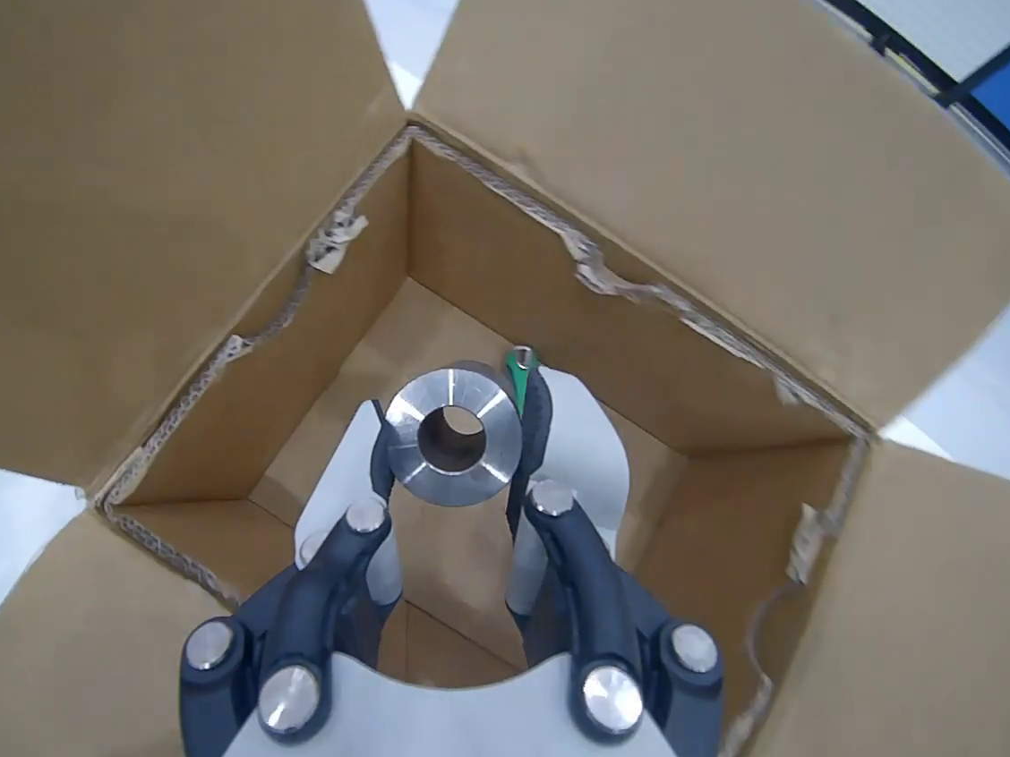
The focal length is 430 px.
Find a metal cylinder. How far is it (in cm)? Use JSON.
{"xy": [466, 465], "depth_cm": 11.7}
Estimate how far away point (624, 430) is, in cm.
36.8
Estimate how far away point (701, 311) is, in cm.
22.0
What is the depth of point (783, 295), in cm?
20.4
